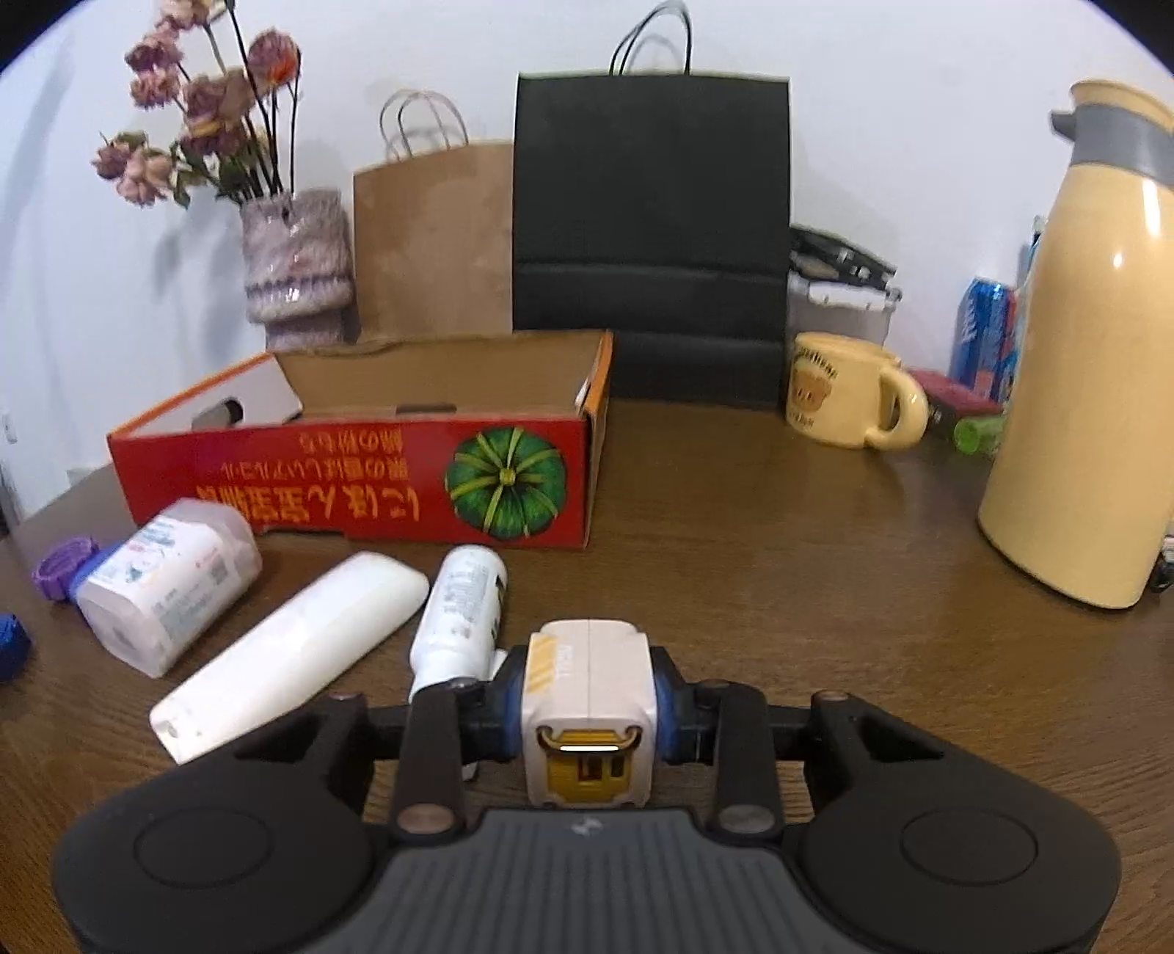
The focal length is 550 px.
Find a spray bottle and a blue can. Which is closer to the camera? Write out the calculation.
Spray bottle: at (461, 613), depth ≈ 19.0 cm
Blue can: at (986, 330), depth ≈ 46.4 cm
Depths: 19.0 < 46.4
Closer to the camera: spray bottle
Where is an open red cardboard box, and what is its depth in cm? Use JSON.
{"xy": [352, 478], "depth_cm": 26.0}
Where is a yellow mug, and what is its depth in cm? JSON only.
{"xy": [851, 400], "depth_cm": 39.6}
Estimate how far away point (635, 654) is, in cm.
11.5
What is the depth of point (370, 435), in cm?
24.6
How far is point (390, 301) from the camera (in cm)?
54.7
